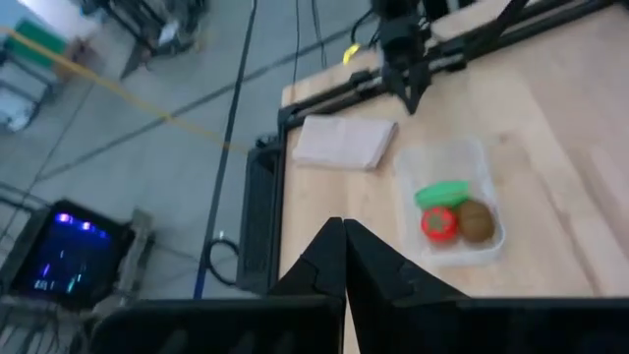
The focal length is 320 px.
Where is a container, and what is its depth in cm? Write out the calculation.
Location: (449, 204)
Edges: (400, 207), (496, 198)
Size in the image = sqrt((496 - 400)**2 + (207 - 198)**2) = 96 px
Real size ~ 15.9 cm
Depth = focal length * real size / size in the image = 320 * 15.9 / 96 = 53.0 cm
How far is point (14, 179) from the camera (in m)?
4.685
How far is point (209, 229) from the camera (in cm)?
216.9
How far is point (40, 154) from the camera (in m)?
4.655
